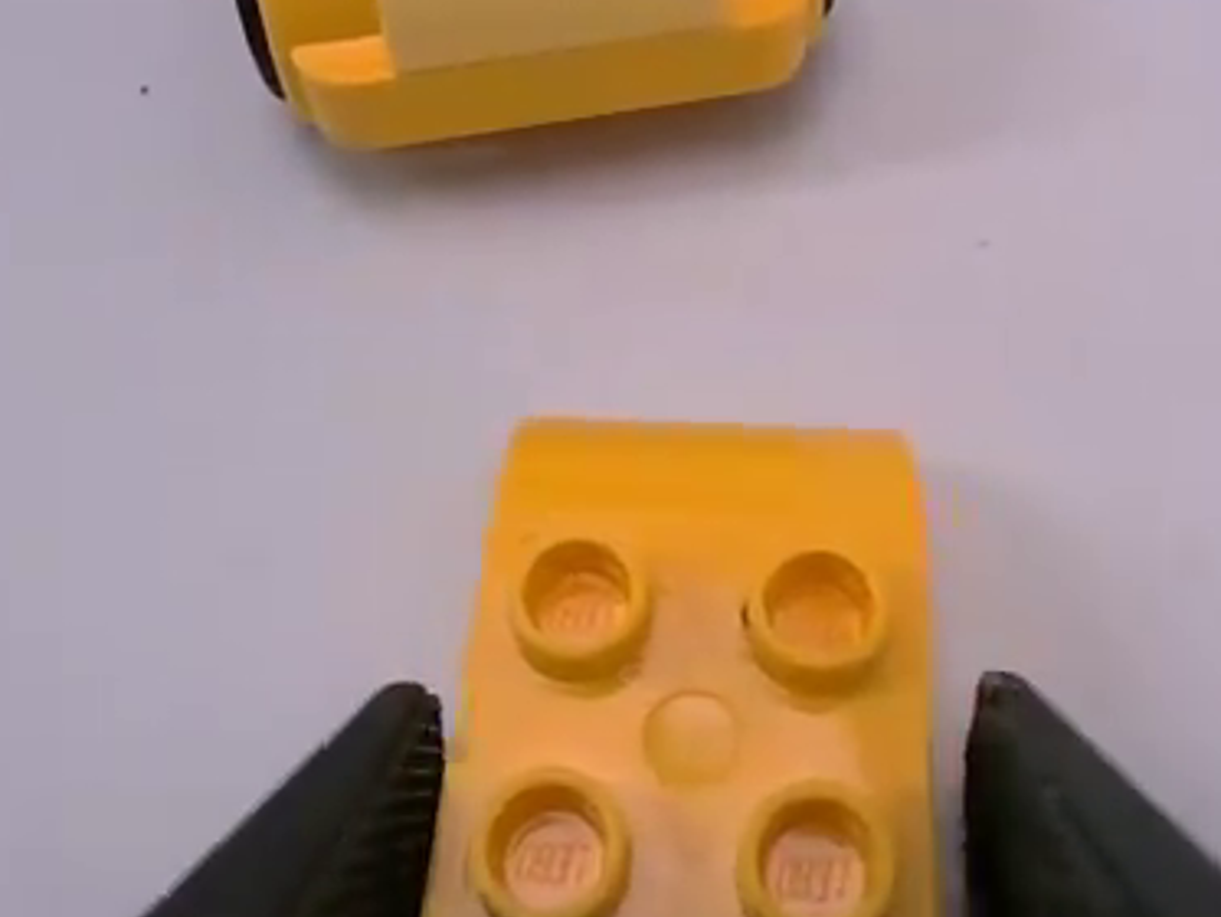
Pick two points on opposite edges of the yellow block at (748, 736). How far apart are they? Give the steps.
True size ≈ 3.0 cm
Endpoints: (456, 736), (928, 736)
Apparent size = 928 - 456 = 472 px
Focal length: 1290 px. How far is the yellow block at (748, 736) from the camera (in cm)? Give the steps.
Depth = focal length * true size / apparent size = 1290 * 3.0 / 472 = 8.2 cm
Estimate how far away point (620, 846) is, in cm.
7.7
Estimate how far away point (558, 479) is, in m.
0.093
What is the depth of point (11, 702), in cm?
10.7
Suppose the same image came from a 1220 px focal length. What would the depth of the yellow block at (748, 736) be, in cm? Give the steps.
Depth = focal length * true size / apparent size = 1220 * 3.0 / 472 = 7.8 cm
